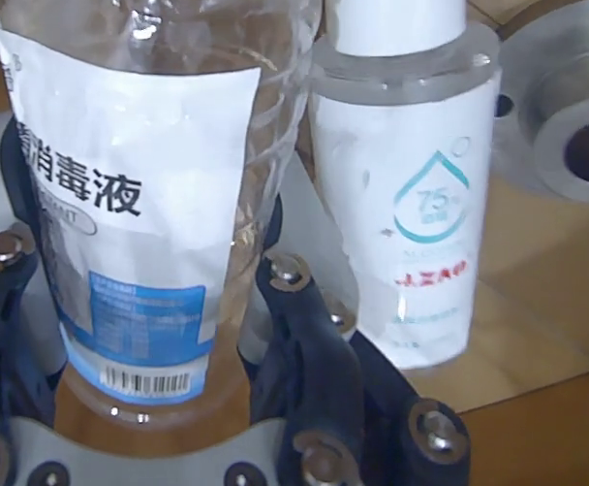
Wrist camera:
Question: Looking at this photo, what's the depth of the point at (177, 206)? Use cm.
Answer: It's 8.1 centimetres away.

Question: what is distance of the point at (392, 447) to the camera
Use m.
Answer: 0.083 metres, roughly.

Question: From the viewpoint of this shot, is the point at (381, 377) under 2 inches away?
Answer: no

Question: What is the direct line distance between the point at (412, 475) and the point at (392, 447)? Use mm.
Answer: Close to 5 millimetres.

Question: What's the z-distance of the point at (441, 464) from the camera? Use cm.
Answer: Roughly 8.1 centimetres.

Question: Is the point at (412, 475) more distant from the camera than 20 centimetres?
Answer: no

